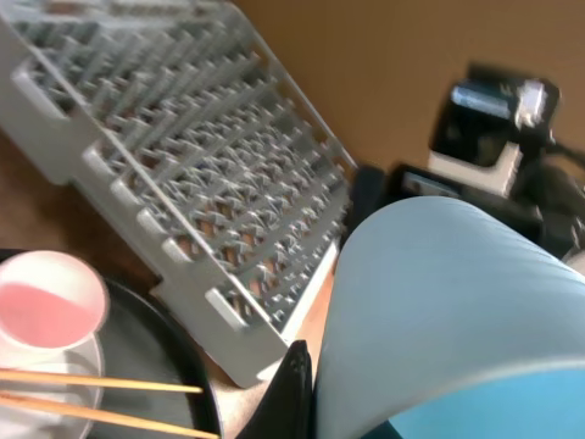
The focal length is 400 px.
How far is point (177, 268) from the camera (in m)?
0.43
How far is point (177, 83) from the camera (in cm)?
58.2
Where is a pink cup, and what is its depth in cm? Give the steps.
Position in the image: (42, 311)
Edge pixels: (16, 257), (49, 357)
Apparent size = sqrt((49 - 16)^2 + (357 - 257)^2) = 105 px
True size: about 7.7 cm
Distance = focal length * true size / apparent size = 400 * 7.7 / 105 = 29.3 cm
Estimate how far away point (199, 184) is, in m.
0.57
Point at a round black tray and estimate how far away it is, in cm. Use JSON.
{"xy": [149, 351], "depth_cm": 41.4}
